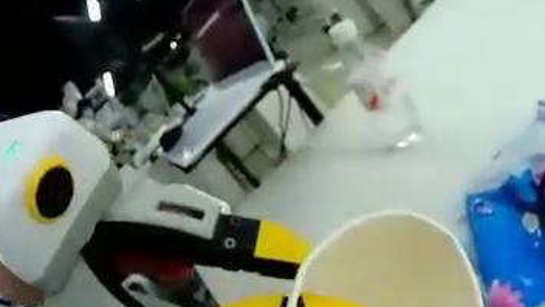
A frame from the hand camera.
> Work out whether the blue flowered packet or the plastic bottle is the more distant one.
The plastic bottle
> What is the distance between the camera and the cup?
12.1 centimeters
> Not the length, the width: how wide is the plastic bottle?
4.8 centimeters
